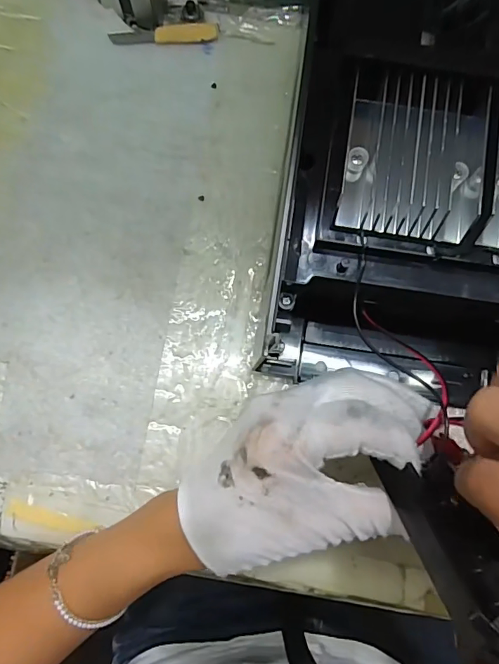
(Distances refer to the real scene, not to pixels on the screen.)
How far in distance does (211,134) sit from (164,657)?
1.558 feet

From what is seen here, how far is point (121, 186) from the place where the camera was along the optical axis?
34.0cm

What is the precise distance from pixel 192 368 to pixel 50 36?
0.280 metres

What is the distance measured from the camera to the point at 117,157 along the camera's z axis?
1.128 feet

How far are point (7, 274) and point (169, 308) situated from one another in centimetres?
12.0

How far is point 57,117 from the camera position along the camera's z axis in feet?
1.143

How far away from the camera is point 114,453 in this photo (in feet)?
1.010

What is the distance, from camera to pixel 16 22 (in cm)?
35.6

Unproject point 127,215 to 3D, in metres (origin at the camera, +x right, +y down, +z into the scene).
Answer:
(-0.089, -0.085, 0.337)

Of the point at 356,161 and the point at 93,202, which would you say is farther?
the point at 93,202

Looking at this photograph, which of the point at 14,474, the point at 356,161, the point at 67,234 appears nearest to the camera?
the point at 356,161

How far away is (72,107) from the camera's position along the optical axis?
34.9cm

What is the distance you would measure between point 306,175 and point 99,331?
0.587 feet

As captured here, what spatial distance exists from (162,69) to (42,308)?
202 mm

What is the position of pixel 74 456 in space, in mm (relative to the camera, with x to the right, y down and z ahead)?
(-116, 83, 306)

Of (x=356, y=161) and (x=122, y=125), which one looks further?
(x=122, y=125)

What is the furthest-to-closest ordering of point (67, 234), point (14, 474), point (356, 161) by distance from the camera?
point (67, 234) → point (14, 474) → point (356, 161)

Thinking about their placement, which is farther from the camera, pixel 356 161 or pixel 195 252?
pixel 195 252

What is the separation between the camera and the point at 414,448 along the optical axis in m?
0.198

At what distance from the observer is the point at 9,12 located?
1.168 ft

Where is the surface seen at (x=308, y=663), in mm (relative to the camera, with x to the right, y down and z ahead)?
(47, 268, 371)

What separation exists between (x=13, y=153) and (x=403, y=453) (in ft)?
1.113
